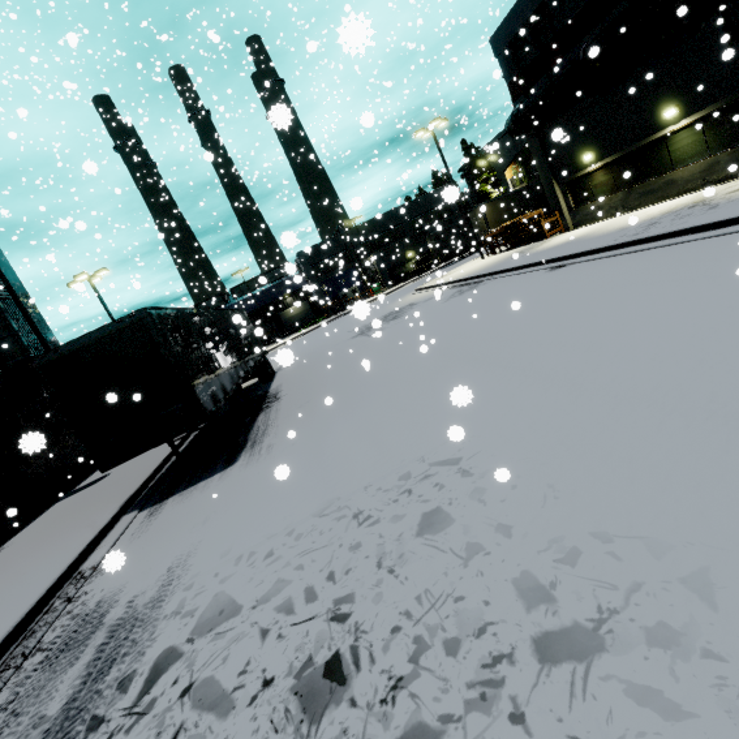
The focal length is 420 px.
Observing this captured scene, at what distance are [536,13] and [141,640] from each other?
86.0ft

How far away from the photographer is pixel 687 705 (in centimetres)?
202

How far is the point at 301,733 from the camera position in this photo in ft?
9.13

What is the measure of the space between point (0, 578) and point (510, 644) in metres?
10.7

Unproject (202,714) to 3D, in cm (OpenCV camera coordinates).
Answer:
(-131, 272, 330)

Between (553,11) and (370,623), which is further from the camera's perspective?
(553,11)

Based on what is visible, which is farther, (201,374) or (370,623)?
(201,374)

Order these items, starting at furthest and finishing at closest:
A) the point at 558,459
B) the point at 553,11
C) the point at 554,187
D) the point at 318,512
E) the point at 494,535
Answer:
the point at 554,187 → the point at 553,11 → the point at 318,512 → the point at 558,459 → the point at 494,535

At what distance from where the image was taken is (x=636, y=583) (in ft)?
8.95

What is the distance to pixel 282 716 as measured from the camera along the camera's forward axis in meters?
2.96

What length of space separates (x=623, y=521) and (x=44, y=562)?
10.1 m

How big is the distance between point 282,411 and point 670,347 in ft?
33.7

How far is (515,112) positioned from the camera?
70.2 feet

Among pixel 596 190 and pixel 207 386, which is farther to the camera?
pixel 596 190

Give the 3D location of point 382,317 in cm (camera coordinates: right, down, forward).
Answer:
(84, -335, 2682)

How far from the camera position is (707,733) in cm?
190

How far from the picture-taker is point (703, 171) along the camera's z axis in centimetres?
1570

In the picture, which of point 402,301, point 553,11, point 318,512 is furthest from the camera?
point 402,301

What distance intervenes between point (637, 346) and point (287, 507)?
5625mm

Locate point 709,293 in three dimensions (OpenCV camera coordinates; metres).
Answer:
(5.42, -1.20, 6.62)

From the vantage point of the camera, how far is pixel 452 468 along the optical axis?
509cm

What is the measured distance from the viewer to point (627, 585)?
2729 millimetres

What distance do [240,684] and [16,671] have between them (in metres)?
4.06
